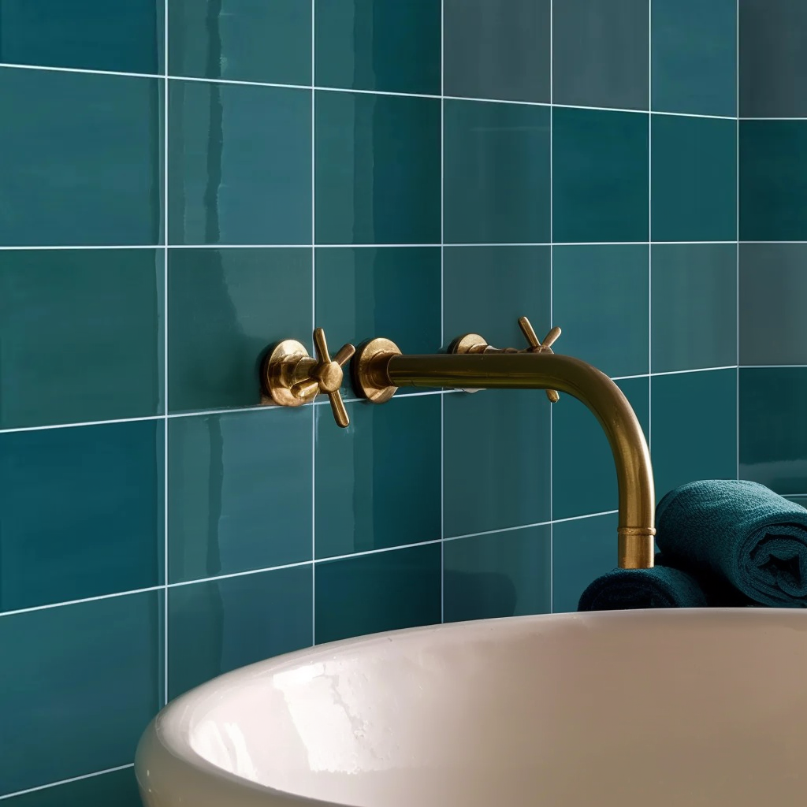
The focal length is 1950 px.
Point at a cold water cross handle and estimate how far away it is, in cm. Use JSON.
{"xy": [541, 346], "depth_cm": 159.5}
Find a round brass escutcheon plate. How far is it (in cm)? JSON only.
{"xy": [284, 373], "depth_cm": 153.7}
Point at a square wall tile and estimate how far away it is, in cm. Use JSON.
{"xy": [239, 492], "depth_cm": 152.8}
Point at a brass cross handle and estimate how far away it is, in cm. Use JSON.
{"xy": [327, 377], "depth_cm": 149.5}
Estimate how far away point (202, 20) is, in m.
1.484
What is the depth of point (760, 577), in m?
1.464
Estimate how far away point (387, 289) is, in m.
1.621
